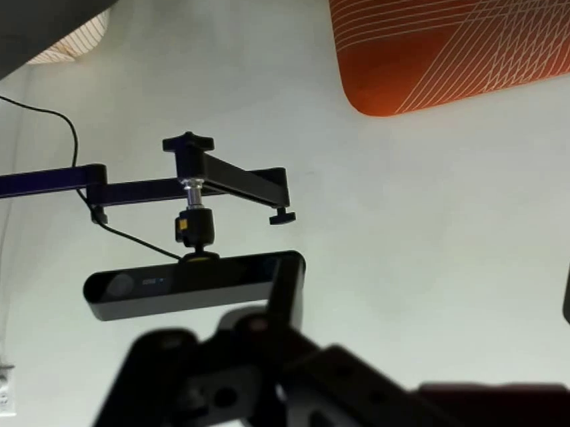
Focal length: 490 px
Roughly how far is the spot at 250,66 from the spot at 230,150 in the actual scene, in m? approx. 0.198 m
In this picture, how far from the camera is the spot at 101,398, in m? approx. 1.254 m
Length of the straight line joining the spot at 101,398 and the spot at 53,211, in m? approx. 0.488 m
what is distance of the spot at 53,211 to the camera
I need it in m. approx. 1.343 m
